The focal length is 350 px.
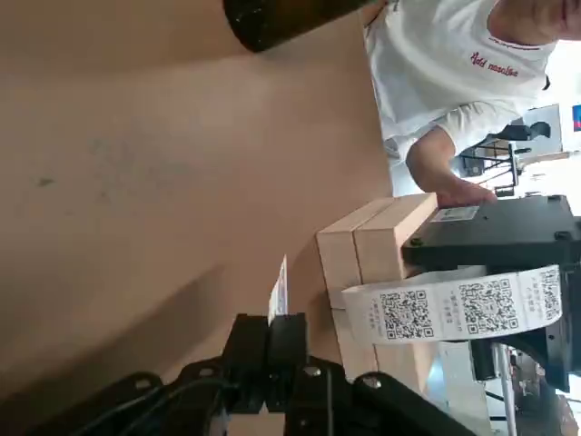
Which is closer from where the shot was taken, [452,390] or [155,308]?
[155,308]

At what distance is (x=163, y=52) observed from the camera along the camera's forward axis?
0.268 meters

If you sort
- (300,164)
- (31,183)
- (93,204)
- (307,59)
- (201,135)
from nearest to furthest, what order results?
1. (31,183)
2. (93,204)
3. (201,135)
4. (300,164)
5. (307,59)

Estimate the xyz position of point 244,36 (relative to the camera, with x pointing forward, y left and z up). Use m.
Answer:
(0.337, 0.047, 0.179)

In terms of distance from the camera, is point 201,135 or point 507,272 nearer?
point 201,135

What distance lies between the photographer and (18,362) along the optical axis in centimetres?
18.0

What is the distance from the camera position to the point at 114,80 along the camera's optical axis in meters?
0.234

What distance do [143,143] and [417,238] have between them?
0.290 metres

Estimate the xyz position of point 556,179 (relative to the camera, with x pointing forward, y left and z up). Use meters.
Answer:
(5.308, -4.008, 0.646)

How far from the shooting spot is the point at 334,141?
48.3 cm

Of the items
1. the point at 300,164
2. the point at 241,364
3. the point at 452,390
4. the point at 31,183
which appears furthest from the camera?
the point at 452,390

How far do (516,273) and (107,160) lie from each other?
0.330 meters

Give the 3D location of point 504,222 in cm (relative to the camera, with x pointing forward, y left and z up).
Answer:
(38.2, -23.1, 0.0)

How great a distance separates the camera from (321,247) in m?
0.423

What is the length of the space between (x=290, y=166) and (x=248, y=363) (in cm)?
30.3

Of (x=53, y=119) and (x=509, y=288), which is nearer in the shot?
(x=53, y=119)

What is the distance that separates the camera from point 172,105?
0.271 m

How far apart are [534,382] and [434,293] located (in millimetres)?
2470

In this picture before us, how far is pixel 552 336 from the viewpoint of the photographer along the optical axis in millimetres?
356

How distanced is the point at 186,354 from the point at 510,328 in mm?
269

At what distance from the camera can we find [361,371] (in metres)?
0.436

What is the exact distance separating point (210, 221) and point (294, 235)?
12.1cm

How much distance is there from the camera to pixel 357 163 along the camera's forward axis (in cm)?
53.4
